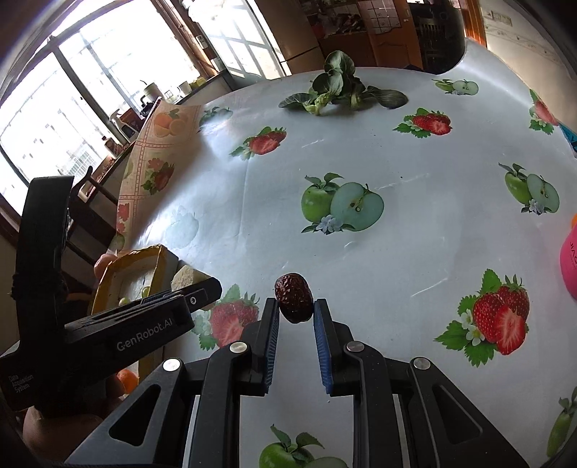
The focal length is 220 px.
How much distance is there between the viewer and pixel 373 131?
263 mm

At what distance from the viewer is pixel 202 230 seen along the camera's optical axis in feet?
0.991

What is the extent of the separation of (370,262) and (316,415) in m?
0.140

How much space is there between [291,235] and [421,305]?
0.489 feet

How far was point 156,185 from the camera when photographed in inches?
15.86

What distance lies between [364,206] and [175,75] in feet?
5.534

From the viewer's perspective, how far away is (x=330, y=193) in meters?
0.241

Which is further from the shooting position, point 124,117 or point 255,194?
point 124,117

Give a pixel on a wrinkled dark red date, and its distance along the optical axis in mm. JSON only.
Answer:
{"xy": [294, 297], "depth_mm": 126}

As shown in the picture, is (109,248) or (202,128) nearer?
(202,128)

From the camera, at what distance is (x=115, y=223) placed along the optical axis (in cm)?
95.7

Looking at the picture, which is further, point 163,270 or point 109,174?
point 109,174

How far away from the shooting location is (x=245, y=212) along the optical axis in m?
0.280

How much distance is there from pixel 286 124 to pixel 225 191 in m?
0.150

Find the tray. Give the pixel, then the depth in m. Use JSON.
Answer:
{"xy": [126, 265], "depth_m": 0.314}

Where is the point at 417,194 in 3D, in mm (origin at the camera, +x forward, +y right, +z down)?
(203, 129, -56)

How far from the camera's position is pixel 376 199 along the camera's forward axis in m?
0.220

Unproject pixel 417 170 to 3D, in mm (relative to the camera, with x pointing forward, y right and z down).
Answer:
(214, 141, -88)

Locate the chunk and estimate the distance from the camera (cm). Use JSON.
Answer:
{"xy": [184, 277], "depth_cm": 16.0}

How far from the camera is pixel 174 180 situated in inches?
15.02
